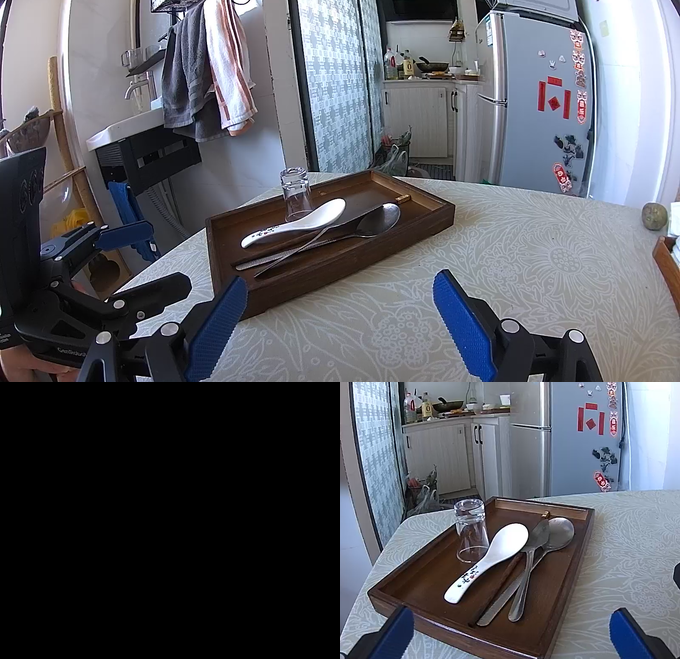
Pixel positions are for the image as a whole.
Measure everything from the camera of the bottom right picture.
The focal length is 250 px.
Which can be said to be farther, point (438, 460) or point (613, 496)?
point (438, 460)

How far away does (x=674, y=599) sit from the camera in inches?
8.62

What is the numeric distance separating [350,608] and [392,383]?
5.754 ft

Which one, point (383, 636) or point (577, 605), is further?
point (577, 605)

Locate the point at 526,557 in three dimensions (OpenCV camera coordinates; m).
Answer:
(0.020, 0.044, 0.291)

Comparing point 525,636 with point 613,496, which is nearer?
point 525,636

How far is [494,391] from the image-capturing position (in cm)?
196.3

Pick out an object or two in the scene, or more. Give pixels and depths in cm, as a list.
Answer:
- knife [526, 578]: 24.3 cm
- dark chopstick [493, 595]: 22.9 cm
- metal spoon [545, 549]: 30.1 cm

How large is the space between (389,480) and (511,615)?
1.32 meters

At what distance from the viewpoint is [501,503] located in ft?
1.41

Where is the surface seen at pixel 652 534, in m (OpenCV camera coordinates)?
(0.226, 0.019, 0.351)

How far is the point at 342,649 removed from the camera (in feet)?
0.57

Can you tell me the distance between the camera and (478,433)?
1.68 meters

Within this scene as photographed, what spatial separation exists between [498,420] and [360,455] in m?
0.73

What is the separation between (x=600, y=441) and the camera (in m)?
0.98

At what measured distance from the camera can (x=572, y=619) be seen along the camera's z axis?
0.699 ft

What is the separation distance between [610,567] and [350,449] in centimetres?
69.2

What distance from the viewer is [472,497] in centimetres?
222.1
